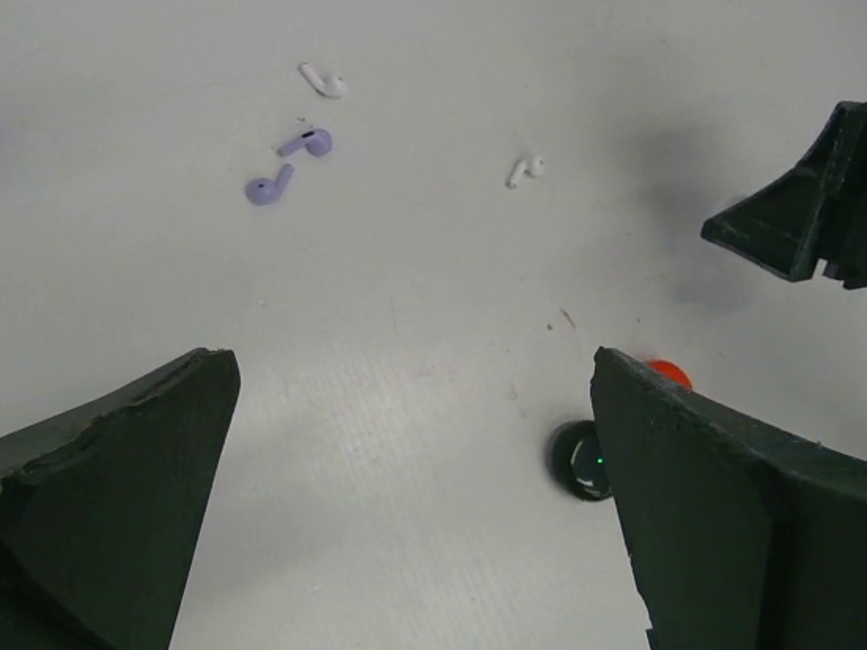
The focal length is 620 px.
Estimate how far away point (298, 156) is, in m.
0.38
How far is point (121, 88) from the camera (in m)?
0.36
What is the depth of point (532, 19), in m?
0.47
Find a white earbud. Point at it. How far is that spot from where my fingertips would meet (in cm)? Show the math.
Where the fingertips would meet: at (408, 361), depth ≈ 14.9 cm
White earbud: at (332, 87), depth ≈ 39.2 cm
Forward = object depth - fingertip depth = 39.2 - 14.9 = 24.3 cm
Right of the fingertips ≈ -4.8 cm
Down from the fingertips ≈ -14.5 cm
Distance = √(forward² + right² + down²) = √(24.3² + (-4.8)² + (-14.5)²) = 28.7 cm
